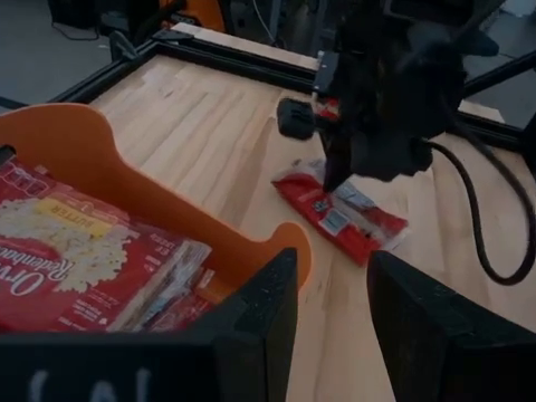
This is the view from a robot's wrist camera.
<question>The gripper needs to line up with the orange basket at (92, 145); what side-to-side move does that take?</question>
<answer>From here, 206 millimetres to the left.</answer>
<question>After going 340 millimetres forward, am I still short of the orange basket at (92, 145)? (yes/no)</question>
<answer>No.</answer>
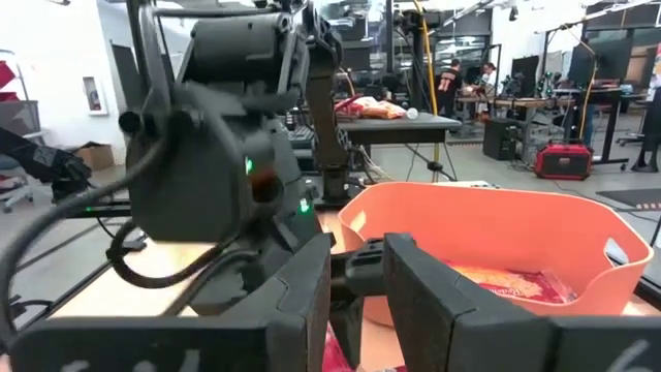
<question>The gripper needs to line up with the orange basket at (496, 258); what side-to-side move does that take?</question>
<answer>From here, 219 millimetres to the right.</answer>
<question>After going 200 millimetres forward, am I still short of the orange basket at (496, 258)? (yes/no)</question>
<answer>Yes.</answer>
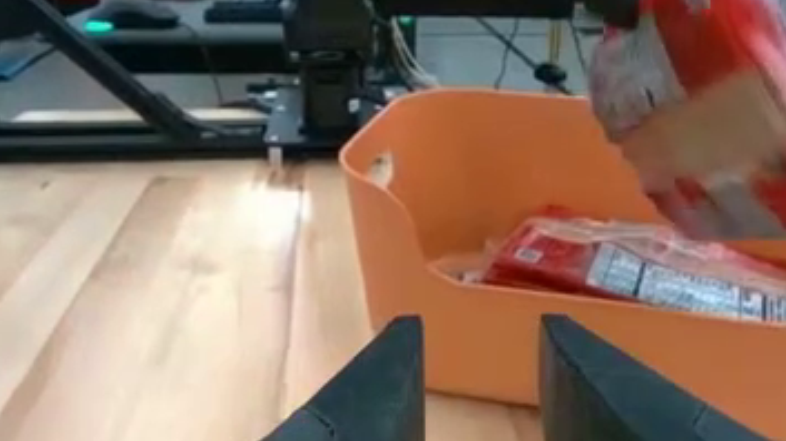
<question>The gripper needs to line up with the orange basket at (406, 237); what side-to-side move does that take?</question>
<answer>From here, 17 millimetres to the left.</answer>
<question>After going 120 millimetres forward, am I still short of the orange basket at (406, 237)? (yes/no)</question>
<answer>Yes.</answer>
